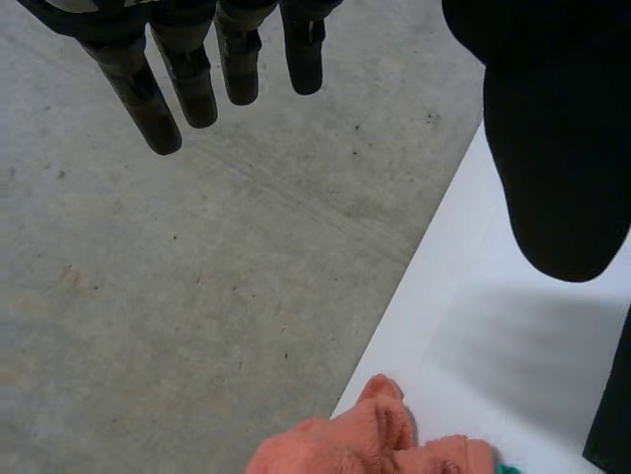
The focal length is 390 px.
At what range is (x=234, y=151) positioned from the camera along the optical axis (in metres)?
0.555

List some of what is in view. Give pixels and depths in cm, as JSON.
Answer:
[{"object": "orange cloth", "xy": [375, 445], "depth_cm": 26.2}, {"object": "grey floor", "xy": [198, 297], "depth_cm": 54.1}]

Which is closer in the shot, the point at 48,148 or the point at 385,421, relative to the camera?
the point at 385,421

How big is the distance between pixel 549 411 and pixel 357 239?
1.218 ft

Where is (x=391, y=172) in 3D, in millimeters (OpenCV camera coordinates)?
(114, -103, 588)

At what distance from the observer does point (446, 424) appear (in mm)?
309

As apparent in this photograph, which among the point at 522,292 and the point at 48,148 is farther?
the point at 48,148

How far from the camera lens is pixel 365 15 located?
1.937 feet

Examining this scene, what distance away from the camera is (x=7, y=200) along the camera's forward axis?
0.509 meters

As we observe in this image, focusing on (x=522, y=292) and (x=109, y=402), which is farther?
(x=109, y=402)

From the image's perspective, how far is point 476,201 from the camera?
0.470 m

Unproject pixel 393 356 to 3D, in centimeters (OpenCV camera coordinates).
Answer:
(9.3, 14.0, 46.4)

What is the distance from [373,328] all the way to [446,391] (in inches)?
9.64

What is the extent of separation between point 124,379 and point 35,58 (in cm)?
45.1

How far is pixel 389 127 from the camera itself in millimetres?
590

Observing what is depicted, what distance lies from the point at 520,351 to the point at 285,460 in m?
0.179

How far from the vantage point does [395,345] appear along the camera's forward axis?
478 mm

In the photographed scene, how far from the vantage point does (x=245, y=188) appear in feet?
1.822
